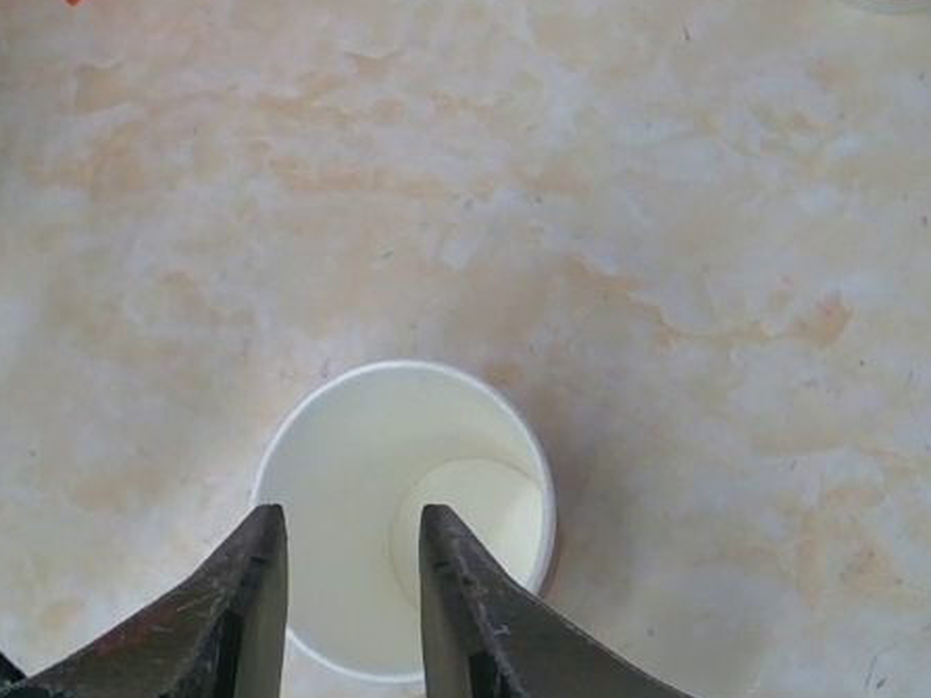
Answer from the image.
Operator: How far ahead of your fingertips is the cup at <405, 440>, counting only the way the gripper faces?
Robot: About 10.4 cm.
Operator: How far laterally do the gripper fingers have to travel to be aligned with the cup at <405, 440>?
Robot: 1.3 cm right.
